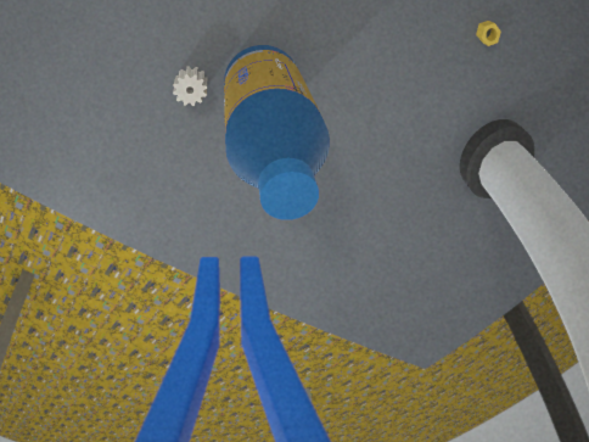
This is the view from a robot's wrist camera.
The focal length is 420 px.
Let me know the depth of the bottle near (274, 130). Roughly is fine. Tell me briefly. It's 219 millimetres away.
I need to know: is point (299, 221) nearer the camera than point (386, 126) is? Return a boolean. false
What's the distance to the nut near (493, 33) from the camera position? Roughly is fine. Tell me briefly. Looks like 325 millimetres.
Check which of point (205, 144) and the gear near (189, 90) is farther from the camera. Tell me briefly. That would be point (205, 144).
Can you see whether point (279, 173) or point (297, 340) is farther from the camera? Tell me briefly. Point (297, 340) is the more distant one.
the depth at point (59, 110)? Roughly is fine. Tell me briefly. It's roughly 315 millimetres from the lens.
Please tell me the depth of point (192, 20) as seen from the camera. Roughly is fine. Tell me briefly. I'd say 290 millimetres.
